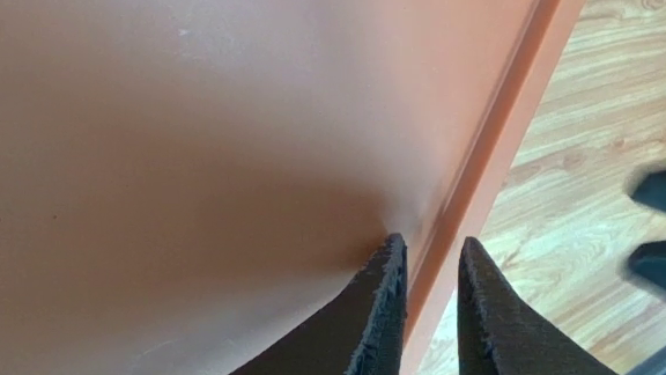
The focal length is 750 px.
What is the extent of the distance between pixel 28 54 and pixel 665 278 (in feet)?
0.594

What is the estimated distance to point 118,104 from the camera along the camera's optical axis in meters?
0.110

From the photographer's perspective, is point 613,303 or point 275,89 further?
point 613,303

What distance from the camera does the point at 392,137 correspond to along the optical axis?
14.1cm

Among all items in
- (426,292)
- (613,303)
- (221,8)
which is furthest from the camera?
(613,303)

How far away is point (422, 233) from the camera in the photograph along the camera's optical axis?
0.156 meters

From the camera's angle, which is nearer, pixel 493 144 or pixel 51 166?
pixel 51 166

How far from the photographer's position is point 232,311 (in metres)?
0.137

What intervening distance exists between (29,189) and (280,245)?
0.044 meters

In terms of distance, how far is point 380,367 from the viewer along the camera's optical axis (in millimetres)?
97

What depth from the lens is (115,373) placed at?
12.9cm

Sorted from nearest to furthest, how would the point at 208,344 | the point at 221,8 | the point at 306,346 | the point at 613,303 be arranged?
the point at 306,346 → the point at 221,8 → the point at 208,344 → the point at 613,303

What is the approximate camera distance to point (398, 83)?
13.7cm

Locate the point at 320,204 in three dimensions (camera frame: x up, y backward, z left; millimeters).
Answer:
(-3, -139, 2)

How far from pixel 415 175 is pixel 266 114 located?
0.038 m

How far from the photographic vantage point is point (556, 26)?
150 mm

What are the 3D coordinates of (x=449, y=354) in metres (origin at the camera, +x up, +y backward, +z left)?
(-0.103, -0.463, -0.073)

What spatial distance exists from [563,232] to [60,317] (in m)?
0.411

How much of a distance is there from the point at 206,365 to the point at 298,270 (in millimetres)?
23

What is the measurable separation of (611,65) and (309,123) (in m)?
0.350

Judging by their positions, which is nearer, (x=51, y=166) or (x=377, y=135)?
(x=51, y=166)

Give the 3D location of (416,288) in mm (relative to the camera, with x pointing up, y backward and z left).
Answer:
(-21, -159, -18)

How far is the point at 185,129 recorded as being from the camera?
0.118m
